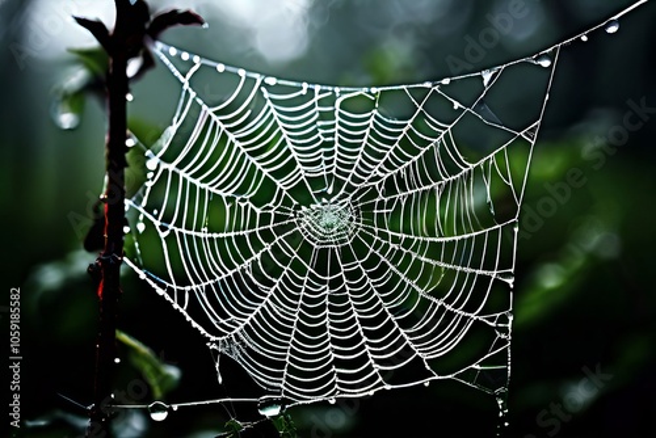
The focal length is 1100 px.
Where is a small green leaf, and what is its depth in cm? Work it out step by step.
Location: (151, 366)
Opposite edges: (117, 331), (172, 388)
Size in pixels = sqrt((172 - 117)^2 + (388 - 331)^2) = 79 px
Actual size ≈ 2.5 cm
Distance from the camera = focal length * actual size / size in pixels = 1100 * 2.5 / 79 = 34.8 cm
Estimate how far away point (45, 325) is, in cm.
47.2
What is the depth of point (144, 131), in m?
0.48
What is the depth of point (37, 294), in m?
0.44
